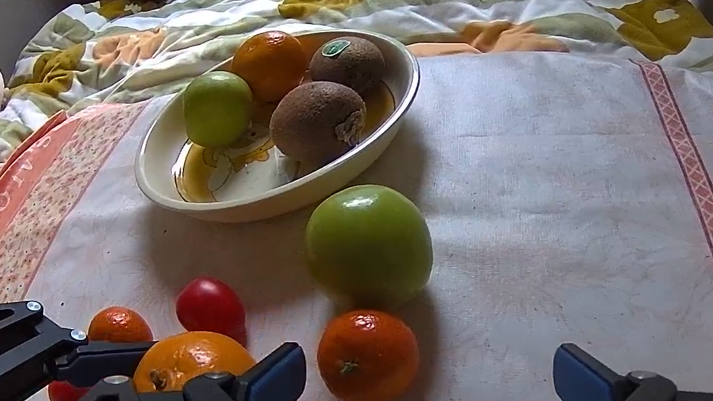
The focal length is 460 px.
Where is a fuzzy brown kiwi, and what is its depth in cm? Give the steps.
Position in the image: (318, 118)
Edges: (300, 162), (333, 82)
Size in the image = sqrt((333 - 300)^2 + (162 - 82)^2) = 87 px
Actual size ≈ 4.9 cm
Distance = focal length * actual size / size in the image = 460 * 4.9 / 87 = 25.9 cm
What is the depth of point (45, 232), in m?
0.288
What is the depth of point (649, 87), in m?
0.287
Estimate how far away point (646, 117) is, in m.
0.273
